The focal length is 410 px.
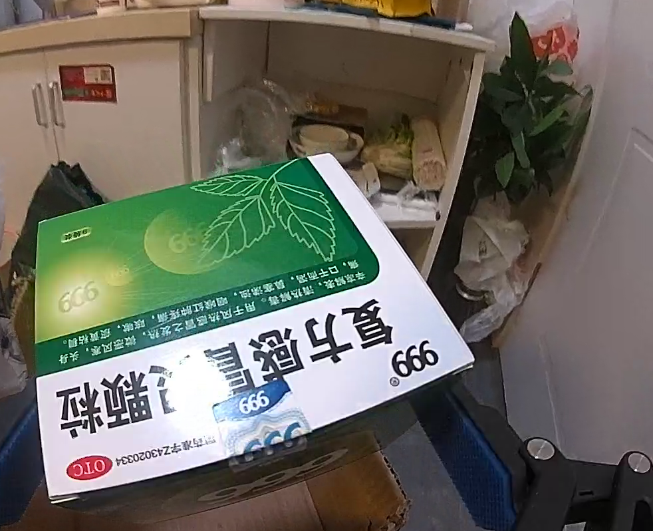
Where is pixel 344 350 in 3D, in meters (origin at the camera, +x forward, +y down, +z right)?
(0.084, 0.017, 0.004)

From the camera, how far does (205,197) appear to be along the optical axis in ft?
0.347

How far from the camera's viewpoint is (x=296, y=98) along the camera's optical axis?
788mm

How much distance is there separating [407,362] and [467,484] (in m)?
0.036

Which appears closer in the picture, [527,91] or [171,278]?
[171,278]

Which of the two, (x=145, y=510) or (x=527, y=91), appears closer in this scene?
(x=145, y=510)

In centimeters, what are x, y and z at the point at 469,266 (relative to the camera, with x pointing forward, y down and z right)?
(99.8, 0.6, 36.2)

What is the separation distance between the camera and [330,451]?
3.73 inches

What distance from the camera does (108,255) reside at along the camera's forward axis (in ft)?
0.297

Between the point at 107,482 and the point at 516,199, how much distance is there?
2.994 ft

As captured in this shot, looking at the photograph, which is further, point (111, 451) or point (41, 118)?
point (41, 118)

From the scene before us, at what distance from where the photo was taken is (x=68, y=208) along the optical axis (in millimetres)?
707

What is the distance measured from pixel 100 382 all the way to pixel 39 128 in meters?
0.934

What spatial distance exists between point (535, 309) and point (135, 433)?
1.064 metres

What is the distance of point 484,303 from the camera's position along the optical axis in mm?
1044

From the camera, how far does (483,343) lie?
116.6 centimetres

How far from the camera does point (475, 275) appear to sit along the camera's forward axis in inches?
39.18

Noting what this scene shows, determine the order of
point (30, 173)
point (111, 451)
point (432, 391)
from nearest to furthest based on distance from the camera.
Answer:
1. point (111, 451)
2. point (432, 391)
3. point (30, 173)

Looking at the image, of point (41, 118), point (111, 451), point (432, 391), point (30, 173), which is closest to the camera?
point (111, 451)

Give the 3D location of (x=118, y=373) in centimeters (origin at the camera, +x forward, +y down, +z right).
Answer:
(7.5, 2.3, -4.2)

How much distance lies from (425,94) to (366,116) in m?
0.168

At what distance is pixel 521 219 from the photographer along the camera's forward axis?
0.965 m

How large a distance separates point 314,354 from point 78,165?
89.8cm
